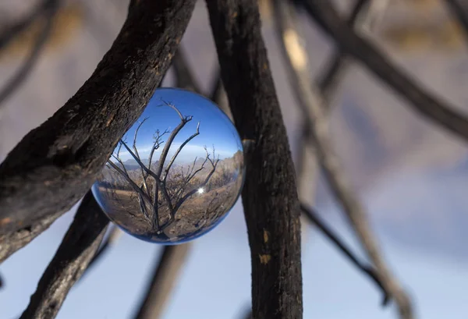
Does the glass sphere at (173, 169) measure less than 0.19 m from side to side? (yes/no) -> yes
